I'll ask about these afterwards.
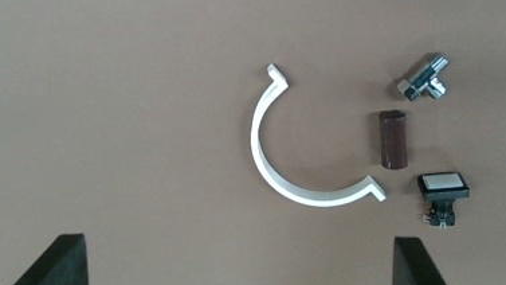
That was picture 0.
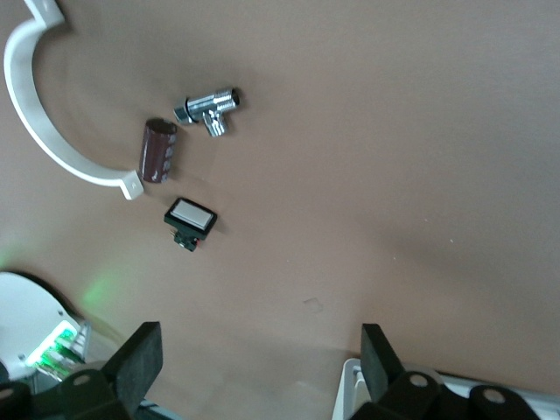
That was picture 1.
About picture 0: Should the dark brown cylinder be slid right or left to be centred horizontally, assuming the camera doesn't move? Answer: left
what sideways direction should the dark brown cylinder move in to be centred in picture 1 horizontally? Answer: right
